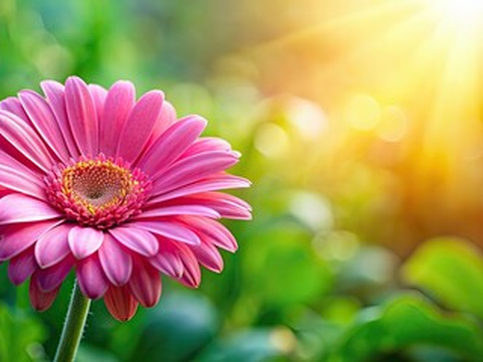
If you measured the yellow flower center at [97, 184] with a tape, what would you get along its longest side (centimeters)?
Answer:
2.4 centimetres
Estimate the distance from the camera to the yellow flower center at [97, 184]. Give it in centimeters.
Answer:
46.2 centimetres
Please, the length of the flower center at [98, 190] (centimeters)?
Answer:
3.2 centimetres
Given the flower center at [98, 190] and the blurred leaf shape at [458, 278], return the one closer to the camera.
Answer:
the flower center
